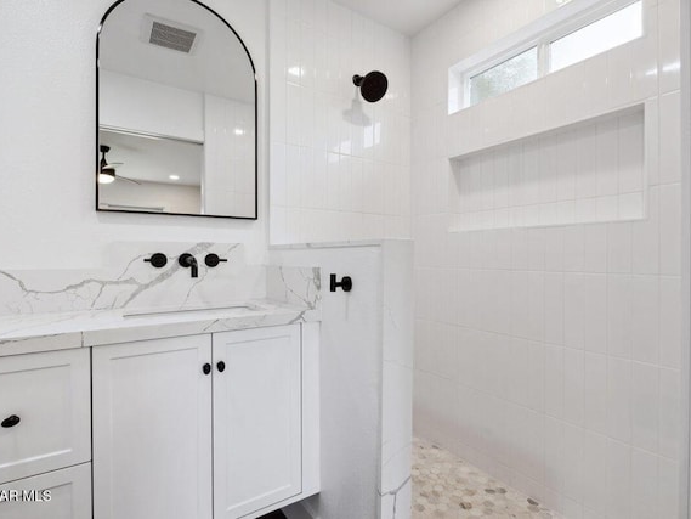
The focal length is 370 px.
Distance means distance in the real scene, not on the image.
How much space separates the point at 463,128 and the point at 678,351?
4.69 feet

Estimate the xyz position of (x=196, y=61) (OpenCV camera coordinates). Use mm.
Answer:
(-705, -936, 1745)

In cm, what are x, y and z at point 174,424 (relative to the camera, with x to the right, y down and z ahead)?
(-56, 54, 121)

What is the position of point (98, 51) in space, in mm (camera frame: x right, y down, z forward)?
(-1019, -860, 1535)

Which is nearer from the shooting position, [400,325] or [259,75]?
[400,325]

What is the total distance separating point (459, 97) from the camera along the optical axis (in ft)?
7.25

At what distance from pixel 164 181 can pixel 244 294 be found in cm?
64

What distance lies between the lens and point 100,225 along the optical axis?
60.8 inches

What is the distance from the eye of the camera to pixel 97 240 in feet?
5.04

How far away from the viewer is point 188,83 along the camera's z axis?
5.65 feet

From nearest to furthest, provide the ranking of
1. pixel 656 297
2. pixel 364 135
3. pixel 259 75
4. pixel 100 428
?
pixel 100 428 → pixel 656 297 → pixel 259 75 → pixel 364 135

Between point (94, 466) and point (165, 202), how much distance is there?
104 cm

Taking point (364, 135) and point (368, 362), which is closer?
point (368, 362)

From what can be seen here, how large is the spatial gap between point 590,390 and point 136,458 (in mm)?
1721

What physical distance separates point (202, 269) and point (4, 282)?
686mm

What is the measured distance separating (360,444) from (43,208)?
4.91ft

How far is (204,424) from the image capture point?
4.14ft

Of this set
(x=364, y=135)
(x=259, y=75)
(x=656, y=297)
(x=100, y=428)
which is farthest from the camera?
(x=364, y=135)

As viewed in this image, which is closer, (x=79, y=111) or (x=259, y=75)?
(x=79, y=111)

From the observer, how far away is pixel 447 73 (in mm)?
2184

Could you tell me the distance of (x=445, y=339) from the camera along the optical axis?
2155mm

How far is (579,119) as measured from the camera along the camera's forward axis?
1.55 metres

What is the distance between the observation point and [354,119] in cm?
221
